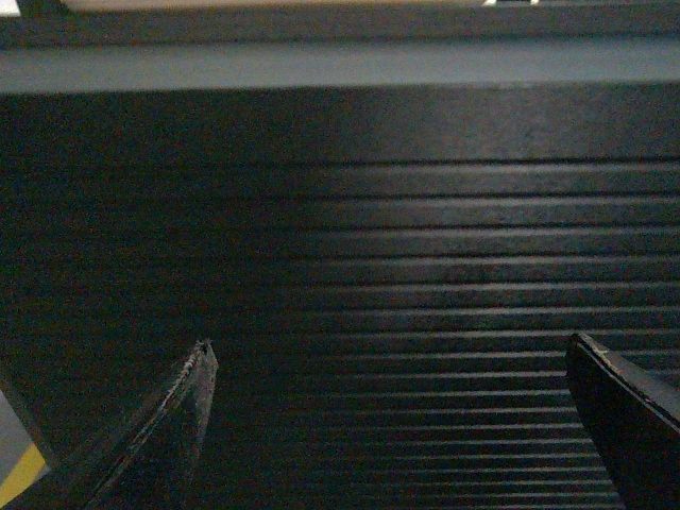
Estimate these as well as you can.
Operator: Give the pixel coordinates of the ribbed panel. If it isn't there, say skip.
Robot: <424, 266>
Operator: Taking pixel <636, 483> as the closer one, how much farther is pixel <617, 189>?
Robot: Around 0.203 meters.
